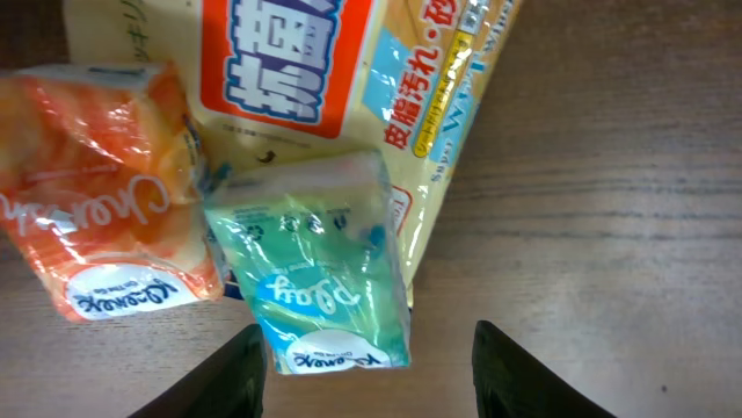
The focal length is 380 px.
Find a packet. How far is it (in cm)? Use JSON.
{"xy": [299, 215], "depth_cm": 9.7}
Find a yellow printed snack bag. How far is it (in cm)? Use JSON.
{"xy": [322, 77], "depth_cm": 10.6}
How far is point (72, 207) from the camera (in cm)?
10.0
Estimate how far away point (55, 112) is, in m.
0.092
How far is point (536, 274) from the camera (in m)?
0.166
